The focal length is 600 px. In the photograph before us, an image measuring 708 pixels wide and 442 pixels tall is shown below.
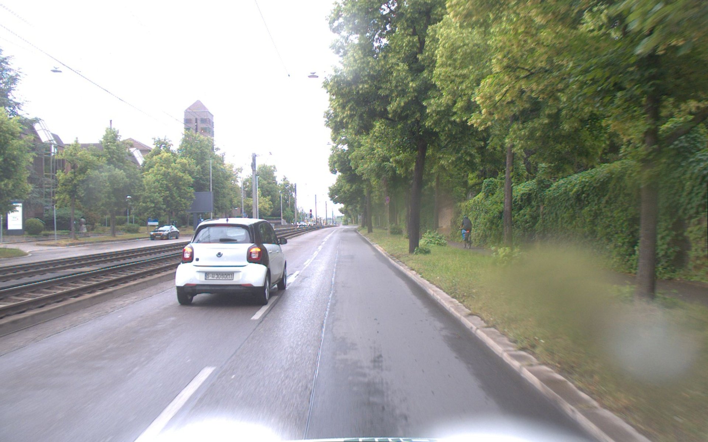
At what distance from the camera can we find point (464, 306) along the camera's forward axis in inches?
394

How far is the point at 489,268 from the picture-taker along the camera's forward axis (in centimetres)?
1479

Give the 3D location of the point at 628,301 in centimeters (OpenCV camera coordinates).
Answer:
(392, 117, 869)

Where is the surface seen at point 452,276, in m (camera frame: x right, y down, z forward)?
(2.08, 1.27, 13.41)

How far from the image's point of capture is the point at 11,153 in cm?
3268

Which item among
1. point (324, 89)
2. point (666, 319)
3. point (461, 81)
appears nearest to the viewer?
point (666, 319)

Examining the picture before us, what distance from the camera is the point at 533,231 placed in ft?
76.4

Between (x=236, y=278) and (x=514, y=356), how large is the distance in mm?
4969

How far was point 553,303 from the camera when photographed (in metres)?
8.93

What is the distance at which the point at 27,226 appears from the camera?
5111 centimetres

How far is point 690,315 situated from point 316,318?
5227 mm

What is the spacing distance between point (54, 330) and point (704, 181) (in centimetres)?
1238

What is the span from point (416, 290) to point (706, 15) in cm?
922

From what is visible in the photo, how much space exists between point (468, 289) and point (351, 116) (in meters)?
10.7

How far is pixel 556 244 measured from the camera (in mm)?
20948

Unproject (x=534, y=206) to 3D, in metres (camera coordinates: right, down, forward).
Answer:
(6.99, -0.41, 23.81)

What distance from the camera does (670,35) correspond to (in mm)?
4987

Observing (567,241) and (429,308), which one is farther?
(567,241)

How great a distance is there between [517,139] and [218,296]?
8446 millimetres

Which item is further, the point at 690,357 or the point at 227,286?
the point at 227,286

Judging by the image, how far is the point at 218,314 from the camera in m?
9.67

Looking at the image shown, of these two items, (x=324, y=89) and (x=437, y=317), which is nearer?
(x=437, y=317)

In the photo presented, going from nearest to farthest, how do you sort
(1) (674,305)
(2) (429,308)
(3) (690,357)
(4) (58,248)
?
(3) (690,357)
(1) (674,305)
(2) (429,308)
(4) (58,248)
